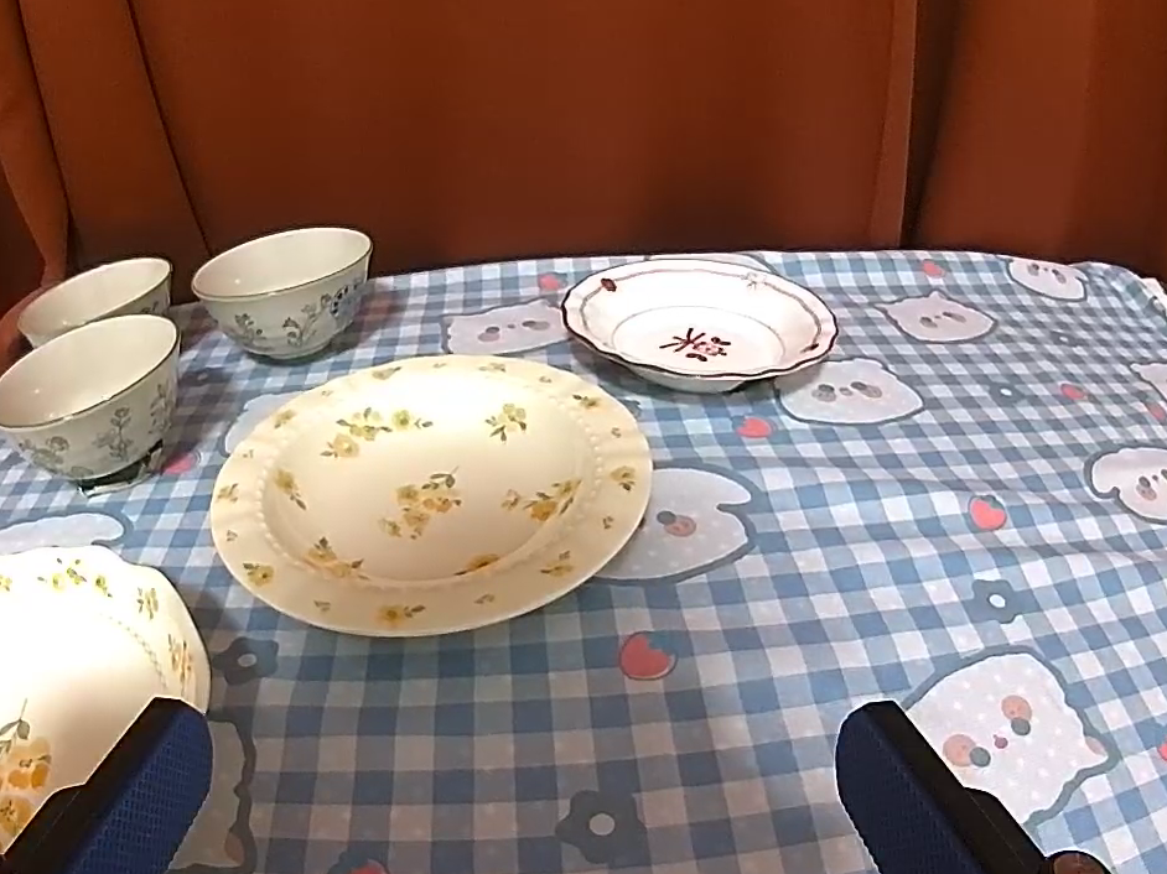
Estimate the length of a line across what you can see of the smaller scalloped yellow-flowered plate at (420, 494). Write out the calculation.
Actual size ~ 19.7 cm
Edges: (212, 530), (649, 460)
Size in the image = sqrt((649 - 212)**2 + (530 - 460)**2) = 443 px
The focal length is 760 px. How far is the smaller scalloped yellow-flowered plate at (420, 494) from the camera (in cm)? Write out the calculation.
Distance from the camera = focal length * actual size / size in the image = 760 * 19.7 / 443 = 33.8 cm
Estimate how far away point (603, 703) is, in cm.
27.8
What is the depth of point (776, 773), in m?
0.248
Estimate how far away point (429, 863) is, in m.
0.230
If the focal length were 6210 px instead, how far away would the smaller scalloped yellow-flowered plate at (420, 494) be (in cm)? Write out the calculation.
Distance from the camera = focal length * actual size / size in the image = 6210 * 19.7 / 443 = 276.2 cm
